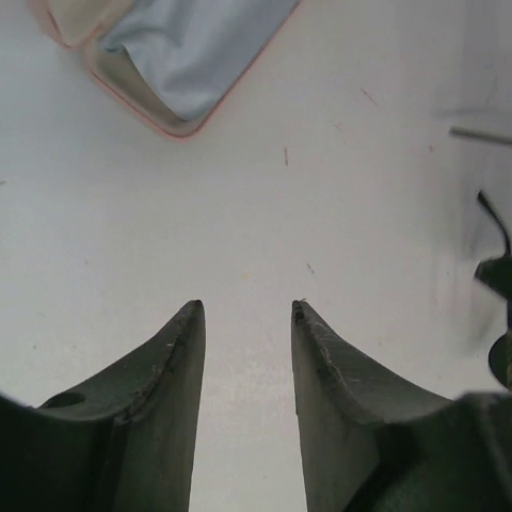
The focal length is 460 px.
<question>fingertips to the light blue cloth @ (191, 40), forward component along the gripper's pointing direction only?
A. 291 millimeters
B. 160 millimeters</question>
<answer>B</answer>
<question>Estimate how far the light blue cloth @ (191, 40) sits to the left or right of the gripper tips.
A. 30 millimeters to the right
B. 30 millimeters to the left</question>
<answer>B</answer>
